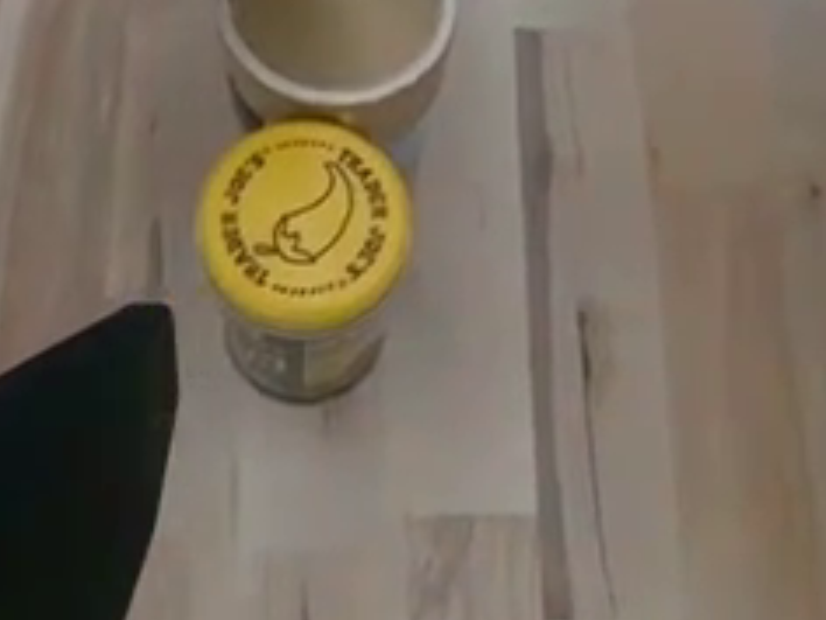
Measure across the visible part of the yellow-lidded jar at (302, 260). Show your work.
True span ~ 4.6 cm
Endpoints: (196, 228), (393, 288)
Span in pixels = sqrt((393 - 196)**2 + (288 - 228)**2) = 206 px
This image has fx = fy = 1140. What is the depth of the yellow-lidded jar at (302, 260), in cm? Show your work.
Depth = focal length * true span / span in pixels = 1140 * 4.6 / 206 = 25.5 cm
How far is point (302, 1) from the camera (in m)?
0.276
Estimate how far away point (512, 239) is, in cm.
37.5
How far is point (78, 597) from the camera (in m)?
0.084
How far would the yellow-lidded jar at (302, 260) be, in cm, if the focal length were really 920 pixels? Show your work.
Depth = focal length * true span / span in pixels = 920 * 4.6 / 206 = 20.5 cm
